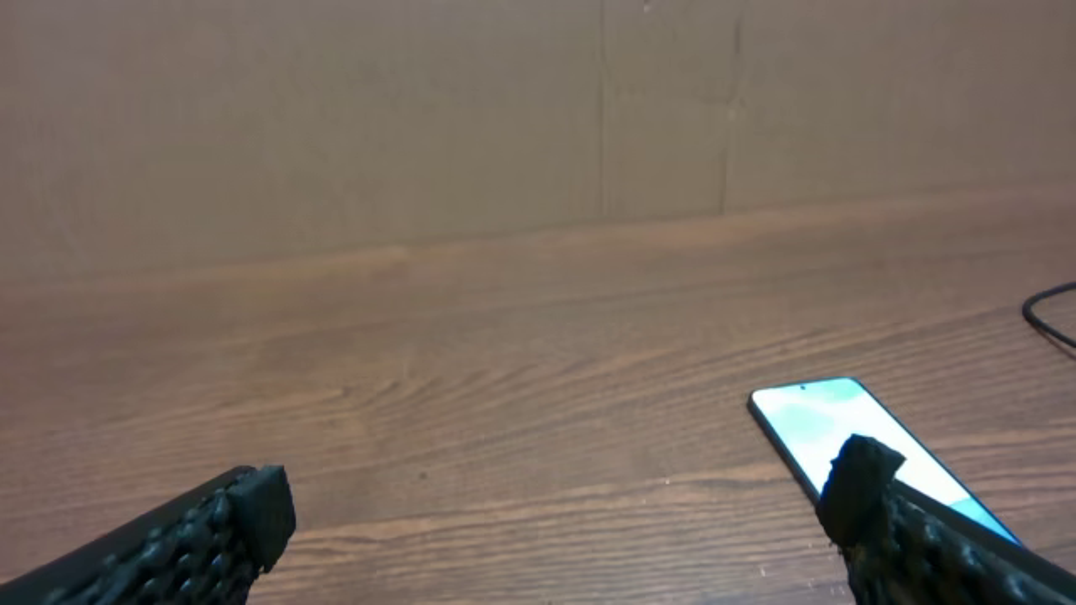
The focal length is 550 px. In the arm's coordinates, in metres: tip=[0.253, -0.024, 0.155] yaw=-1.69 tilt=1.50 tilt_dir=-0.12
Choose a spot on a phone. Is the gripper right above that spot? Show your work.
Phone: at (816, 412)
Where the gripper would land: below the picture
Gap right in the picture ≈ 0.167 m
Gap up in the picture ≈ 0.190 m
Picture right, in the arm's axes = (cos(yaw), sin(yaw)) = (cos(-1.69), sin(-1.69)) = (-0.119, -0.993)
Picture up, in the arm's axes = (-sin(yaw), cos(yaw)) = (0.993, -0.119)
Move = gap right × picture right + gap up × picture up = 0.167 × (-0.119, -0.993) + 0.190 × (0.993, -0.119) = (0.169, -0.188) m
New position = tip + move = (0.253, -0.024) + (0.169, -0.188) = (0.422, -0.212) m
Length of the move = √(0.169² + (-0.188)²) = 0.253 m
Lined up (within 0.02 m)? 0.253 ≥ 0.02, so no
